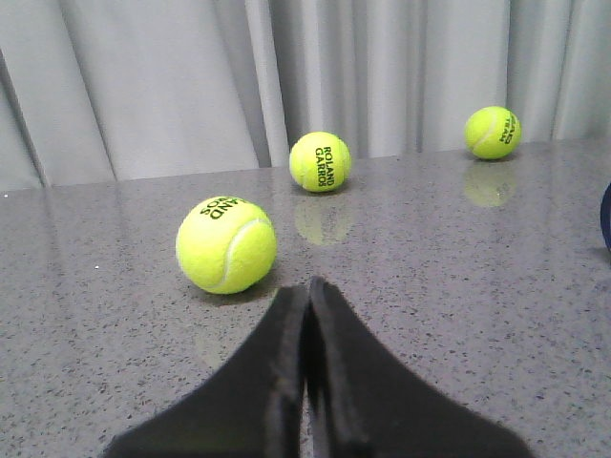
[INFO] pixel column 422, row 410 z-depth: 6.5 cm.
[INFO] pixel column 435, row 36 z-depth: 63.4 cm.
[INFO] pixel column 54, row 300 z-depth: 34.9 cm.
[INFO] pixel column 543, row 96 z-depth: 65.0 cm.
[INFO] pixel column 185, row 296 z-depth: 33.7 cm.
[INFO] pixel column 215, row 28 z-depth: 60.0 cm.
